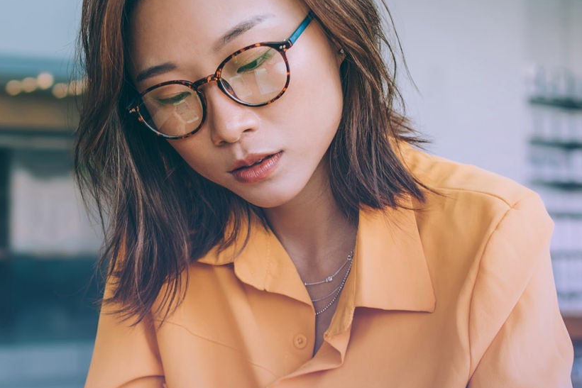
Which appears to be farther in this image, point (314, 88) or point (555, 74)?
point (555, 74)

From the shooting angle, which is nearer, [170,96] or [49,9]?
[170,96]

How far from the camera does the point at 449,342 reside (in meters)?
1.09

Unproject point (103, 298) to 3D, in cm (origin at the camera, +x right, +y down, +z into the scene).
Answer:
(-20, 11, 130)

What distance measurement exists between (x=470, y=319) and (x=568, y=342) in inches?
3.6

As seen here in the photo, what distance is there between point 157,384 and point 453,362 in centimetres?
34

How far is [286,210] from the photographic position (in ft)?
4.26

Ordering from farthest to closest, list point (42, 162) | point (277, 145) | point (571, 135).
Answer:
point (42, 162) → point (571, 135) → point (277, 145)

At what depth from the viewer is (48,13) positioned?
31.1ft

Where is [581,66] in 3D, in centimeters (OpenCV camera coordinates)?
(202, -89, 883)

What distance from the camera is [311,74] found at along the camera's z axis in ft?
3.72

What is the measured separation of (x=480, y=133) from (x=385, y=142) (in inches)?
219

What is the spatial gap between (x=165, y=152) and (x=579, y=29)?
774 cm

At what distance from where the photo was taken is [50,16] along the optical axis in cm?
949

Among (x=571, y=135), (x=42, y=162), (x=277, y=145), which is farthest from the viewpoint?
(x=42, y=162)

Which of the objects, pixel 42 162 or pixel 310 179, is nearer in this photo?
pixel 310 179

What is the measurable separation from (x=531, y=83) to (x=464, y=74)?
1.69m

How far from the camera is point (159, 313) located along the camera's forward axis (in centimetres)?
125

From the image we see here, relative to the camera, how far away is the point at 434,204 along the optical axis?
1.19 m

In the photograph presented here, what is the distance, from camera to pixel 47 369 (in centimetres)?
774

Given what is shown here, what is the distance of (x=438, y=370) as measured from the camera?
3.64 feet

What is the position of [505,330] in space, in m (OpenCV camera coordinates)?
(0.18, 0.12, 1.06)

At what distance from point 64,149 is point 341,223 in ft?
29.9
